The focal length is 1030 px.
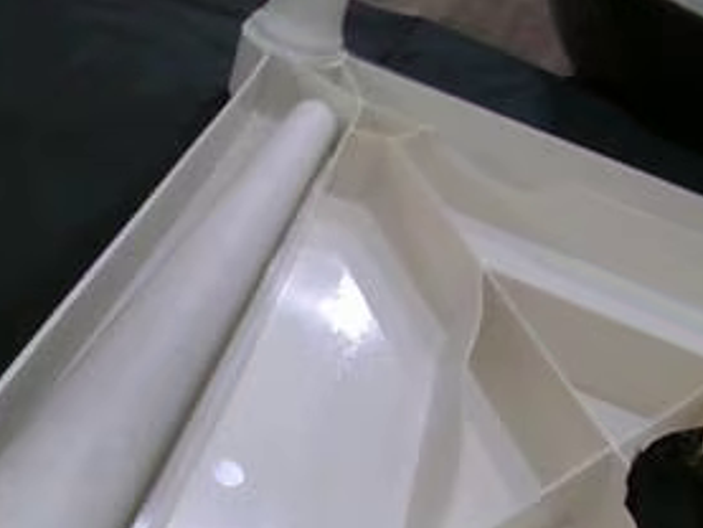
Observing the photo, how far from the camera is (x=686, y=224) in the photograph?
0.40 m

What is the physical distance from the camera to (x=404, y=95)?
43.6 centimetres

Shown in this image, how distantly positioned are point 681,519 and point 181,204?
24.7 centimetres

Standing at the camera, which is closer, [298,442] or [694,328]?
[298,442]

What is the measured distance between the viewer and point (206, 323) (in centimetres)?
26.7

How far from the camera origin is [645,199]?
412 millimetres

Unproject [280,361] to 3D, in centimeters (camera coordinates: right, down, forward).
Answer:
(-2.0, 2.8, 28.8)

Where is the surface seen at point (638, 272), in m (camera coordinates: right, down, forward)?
(0.106, 0.004, 0.400)

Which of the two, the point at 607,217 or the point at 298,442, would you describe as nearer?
the point at 298,442

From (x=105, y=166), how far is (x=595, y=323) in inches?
7.06

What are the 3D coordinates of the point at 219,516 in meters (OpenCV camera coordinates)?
(-0.030, 0.058, 0.231)

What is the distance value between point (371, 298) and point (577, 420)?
8.3 cm

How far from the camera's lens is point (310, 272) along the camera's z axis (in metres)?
0.34

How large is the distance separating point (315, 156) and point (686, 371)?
0.492 feet

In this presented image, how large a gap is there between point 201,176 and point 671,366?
162 mm

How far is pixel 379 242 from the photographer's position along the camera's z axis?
370 mm

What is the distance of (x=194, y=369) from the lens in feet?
0.83

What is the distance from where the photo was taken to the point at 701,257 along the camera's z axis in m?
0.40

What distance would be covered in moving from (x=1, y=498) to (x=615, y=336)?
20.7 centimetres

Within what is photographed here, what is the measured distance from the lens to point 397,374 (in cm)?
30.0
